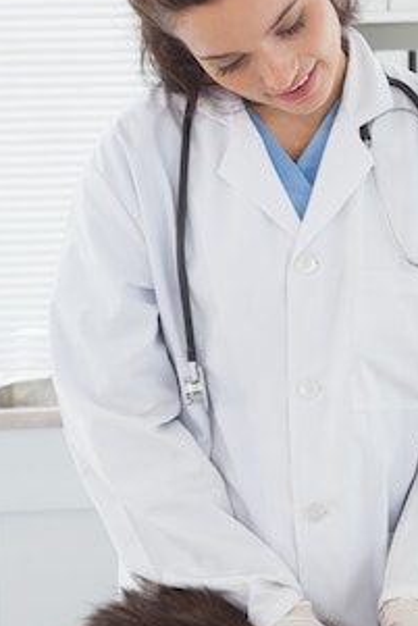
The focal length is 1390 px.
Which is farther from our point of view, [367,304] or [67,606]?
[67,606]

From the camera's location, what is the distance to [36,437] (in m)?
2.86

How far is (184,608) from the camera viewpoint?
4.76ft

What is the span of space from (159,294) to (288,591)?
1.21 feet

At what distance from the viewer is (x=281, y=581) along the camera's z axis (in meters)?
1.49

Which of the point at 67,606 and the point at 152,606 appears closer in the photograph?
the point at 152,606

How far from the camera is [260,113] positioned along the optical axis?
64.5 inches

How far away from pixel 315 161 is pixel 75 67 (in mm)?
1729

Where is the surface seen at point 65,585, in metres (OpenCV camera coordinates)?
(-0.30, 0.57, 2.89)

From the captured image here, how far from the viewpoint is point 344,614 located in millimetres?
1601

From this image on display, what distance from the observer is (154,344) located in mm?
1608

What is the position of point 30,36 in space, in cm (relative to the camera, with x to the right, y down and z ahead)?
(-41, -63, 323)

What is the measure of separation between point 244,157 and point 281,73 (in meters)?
0.16

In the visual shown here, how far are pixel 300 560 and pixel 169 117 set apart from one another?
1.76 feet

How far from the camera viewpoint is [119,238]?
5.23 feet

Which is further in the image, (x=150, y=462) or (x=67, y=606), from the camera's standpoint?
(x=67, y=606)

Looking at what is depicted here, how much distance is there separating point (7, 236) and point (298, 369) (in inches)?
71.7

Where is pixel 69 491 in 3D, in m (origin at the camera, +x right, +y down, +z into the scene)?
(-0.29, 0.37, 2.87)

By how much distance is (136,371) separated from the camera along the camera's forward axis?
62.7 inches

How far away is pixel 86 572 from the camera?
2.90 m

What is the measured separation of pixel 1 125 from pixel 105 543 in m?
1.01
